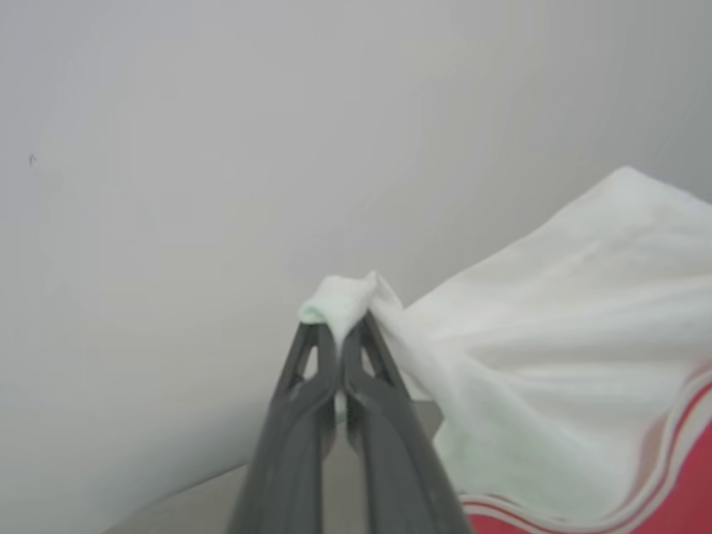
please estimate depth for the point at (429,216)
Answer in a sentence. Its depth is about 19.4 inches.
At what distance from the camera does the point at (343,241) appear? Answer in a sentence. That's 18.7 inches.
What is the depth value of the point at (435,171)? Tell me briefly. Somewhere near 18.2 inches.
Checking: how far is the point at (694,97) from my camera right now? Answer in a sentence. I'd estimate 20.6 inches.
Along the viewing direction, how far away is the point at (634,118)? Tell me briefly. Somewhere near 20.0 inches.
